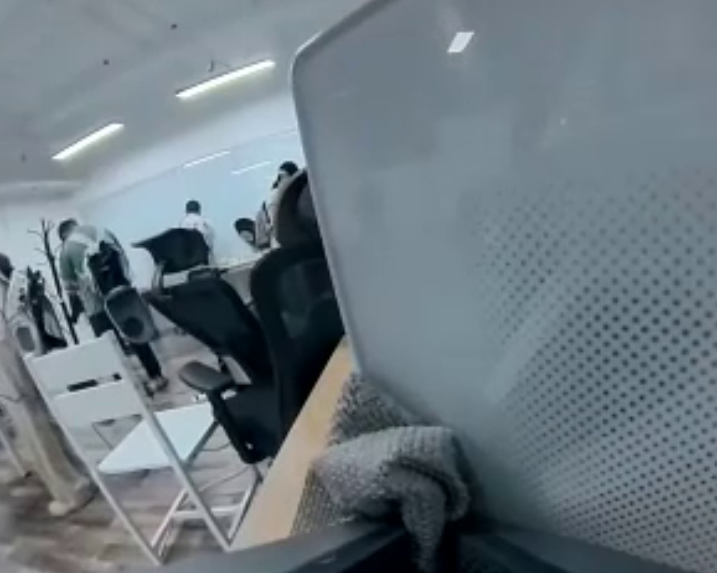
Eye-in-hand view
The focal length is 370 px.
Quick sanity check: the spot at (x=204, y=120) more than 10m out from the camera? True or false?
False
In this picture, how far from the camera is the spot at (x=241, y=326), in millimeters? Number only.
1467
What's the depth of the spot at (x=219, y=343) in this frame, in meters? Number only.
1.615
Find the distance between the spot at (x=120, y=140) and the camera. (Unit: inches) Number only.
228.0
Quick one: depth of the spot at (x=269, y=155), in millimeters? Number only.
5523
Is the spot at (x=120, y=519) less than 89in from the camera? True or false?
True
